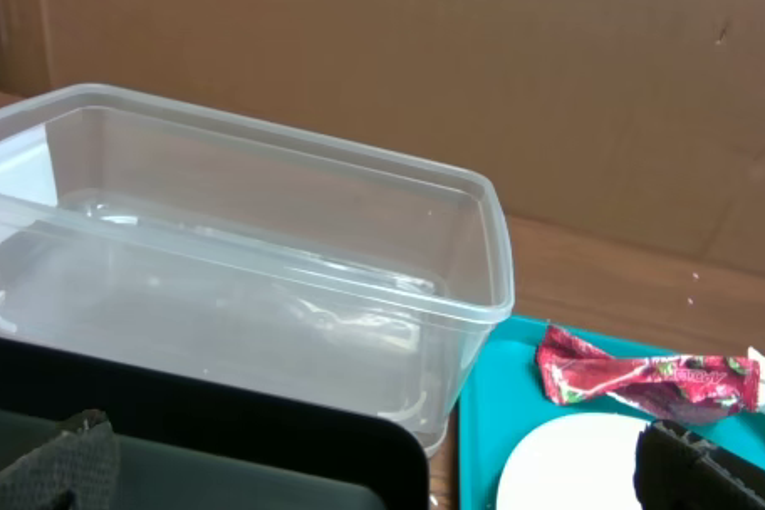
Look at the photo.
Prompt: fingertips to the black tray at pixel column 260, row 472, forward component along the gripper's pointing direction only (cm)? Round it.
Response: 12

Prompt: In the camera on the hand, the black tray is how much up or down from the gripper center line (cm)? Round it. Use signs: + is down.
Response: +15

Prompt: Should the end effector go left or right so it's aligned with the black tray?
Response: left

